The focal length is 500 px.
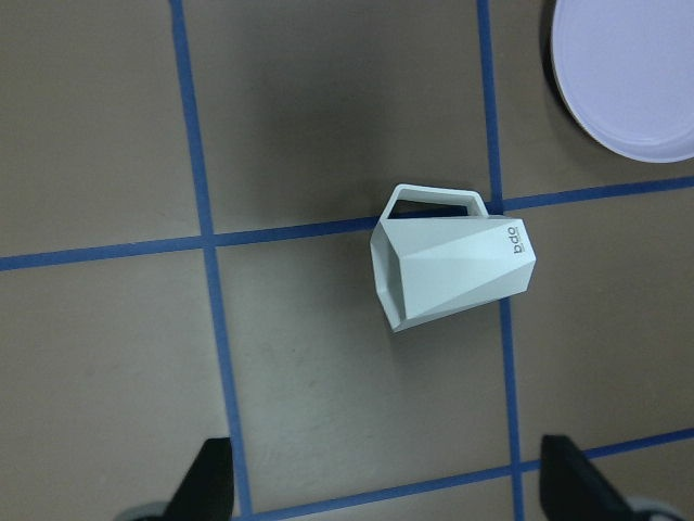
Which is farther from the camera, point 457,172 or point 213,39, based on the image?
point 457,172

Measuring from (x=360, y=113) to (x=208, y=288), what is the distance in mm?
183

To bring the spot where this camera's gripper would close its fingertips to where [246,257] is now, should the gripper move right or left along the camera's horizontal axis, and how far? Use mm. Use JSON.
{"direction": "left", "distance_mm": 95}

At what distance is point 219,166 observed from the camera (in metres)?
0.386

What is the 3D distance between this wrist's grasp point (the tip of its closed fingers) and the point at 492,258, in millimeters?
224

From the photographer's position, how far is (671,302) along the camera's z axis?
46.1 centimetres

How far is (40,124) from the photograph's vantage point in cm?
36.4

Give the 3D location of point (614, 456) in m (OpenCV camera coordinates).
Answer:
(0.248, 0.186, 0.472)

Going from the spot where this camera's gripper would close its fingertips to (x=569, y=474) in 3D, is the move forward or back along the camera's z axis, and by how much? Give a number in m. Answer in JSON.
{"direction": "back", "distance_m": 0.035}

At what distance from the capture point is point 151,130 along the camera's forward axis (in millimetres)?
376

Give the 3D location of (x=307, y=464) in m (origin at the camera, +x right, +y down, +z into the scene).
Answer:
(-0.038, 0.173, 0.426)

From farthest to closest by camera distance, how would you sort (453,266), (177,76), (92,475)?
(92,475) → (177,76) → (453,266)

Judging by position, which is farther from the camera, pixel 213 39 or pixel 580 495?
pixel 213 39

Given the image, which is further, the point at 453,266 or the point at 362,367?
the point at 362,367

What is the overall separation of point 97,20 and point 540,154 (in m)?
0.360

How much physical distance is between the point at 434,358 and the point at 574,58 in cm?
27.6

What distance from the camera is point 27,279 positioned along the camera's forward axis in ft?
1.230

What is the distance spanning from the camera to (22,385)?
0.383 meters

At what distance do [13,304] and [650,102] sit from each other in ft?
1.770

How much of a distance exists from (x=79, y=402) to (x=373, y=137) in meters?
0.311

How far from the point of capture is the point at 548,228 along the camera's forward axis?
0.434 m

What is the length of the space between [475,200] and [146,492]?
0.355 metres

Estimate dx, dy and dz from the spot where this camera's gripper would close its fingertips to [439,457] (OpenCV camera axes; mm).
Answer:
(66, 116, 283)

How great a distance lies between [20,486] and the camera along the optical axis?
0.392 meters

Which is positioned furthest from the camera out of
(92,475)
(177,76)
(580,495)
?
(92,475)

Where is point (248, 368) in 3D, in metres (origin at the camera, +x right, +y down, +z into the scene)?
(-0.084, 0.089, 0.408)

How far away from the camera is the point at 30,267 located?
0.374 metres
